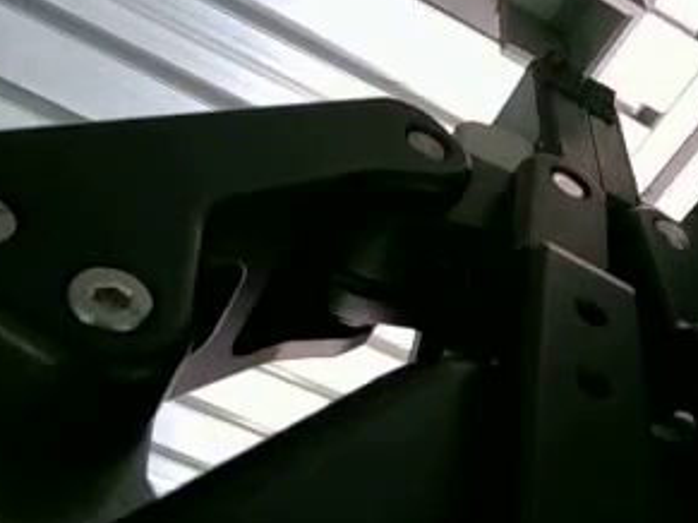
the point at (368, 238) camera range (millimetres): 115
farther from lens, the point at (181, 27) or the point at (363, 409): point at (181, 27)
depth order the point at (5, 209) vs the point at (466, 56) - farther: point at (466, 56)
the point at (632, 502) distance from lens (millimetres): 75
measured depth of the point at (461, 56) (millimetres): 354
